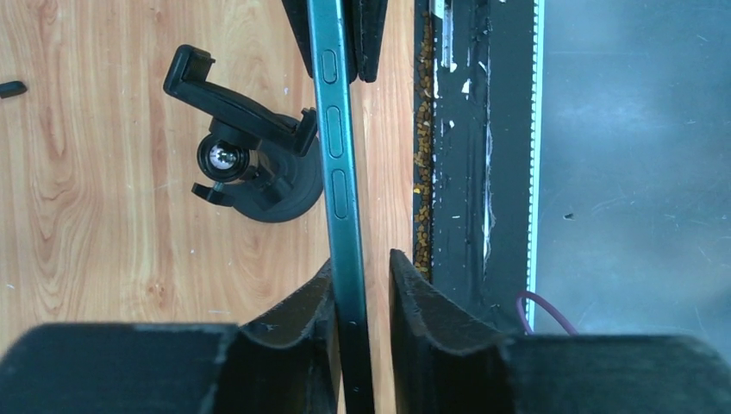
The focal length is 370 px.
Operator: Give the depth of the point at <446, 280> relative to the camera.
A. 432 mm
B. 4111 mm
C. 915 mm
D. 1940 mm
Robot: A
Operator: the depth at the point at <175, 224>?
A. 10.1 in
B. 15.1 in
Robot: B
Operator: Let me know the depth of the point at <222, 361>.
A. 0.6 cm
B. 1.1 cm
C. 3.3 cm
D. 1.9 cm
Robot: C
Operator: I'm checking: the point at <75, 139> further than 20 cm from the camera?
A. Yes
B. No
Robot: A
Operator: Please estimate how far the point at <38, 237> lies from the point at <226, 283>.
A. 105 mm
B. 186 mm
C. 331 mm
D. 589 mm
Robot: B
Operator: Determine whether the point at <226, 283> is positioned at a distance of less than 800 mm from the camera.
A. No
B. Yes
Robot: B
